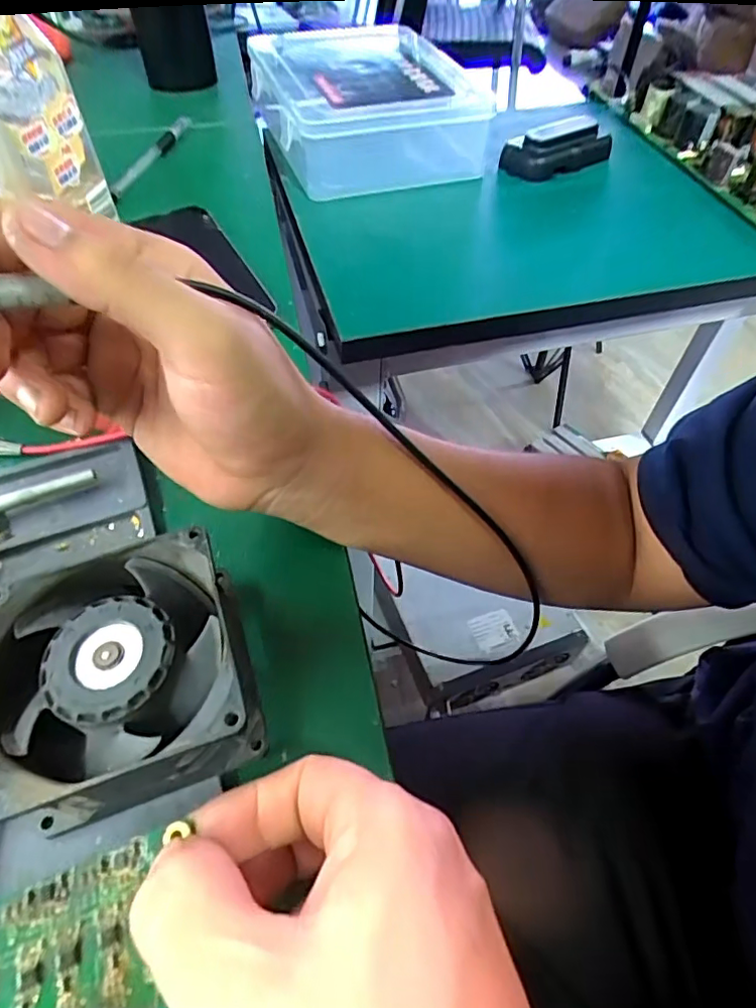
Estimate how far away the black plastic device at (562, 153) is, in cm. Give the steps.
Edge pixels: (498, 164), (612, 146)
Real size ≈ 10.3 cm
Size in pixels = √((612 − 498)² + (164 − 146)²) = 115 px
Focal length ≈ 570 px
Distance from the camera = focal length × real size / size in pixels = 570 × 10.3 / 115 = 51.1 cm
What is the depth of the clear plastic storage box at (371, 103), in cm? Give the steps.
Edge pixels: (255, 103), (495, 103)
Real size ≈ 22.4 cm
Size in pixels = 495 − 255 = 240 px
Distance from the camera = focal length × real size / size in pixels = 570 × 22.4 / 240 = 53.2 cm
